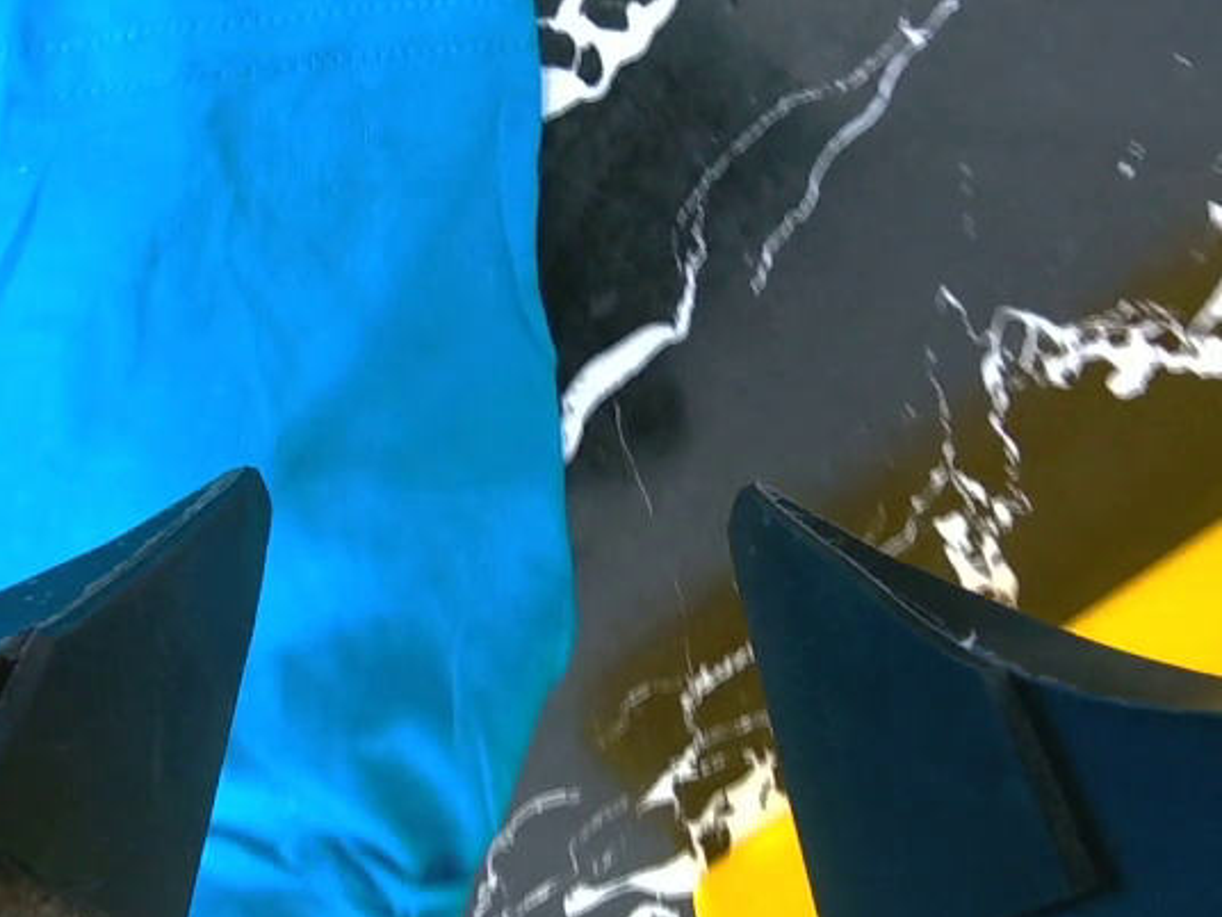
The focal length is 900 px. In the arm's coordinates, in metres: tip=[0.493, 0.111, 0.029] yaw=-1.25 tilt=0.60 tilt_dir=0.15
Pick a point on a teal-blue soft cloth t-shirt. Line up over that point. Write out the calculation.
Teal-blue soft cloth t-shirt: pixel (144, 211)
Going straight down, the gripper lands at: (483, 477)
Error right in the picture ≈ -0.053 m
Error up in the picture ≈ 0.048 m
Picture right, in the arm's axes = (cos(yaw), sin(yaw)) = (cos(-1.25), sin(-1.25)) = (0.315, -0.949)
Picture up, in the arm's axes = (-sin(yaw), cos(yaw)) = (0.949, 0.315)
Move = error right × picture right + error up × picture up = -0.053 × (0.315, -0.949) + 0.048 × (0.949, 0.315) = (0.029, 0.065) m
New position = tip + move = (0.493, 0.111) + (0.029, 0.065) = (0.522, 0.176) m
Length of the move = √(0.029² + 0.065²) = 0.071 m
Already lined up (within 0.02 m)? 0.071 ≥ 0.02, so no
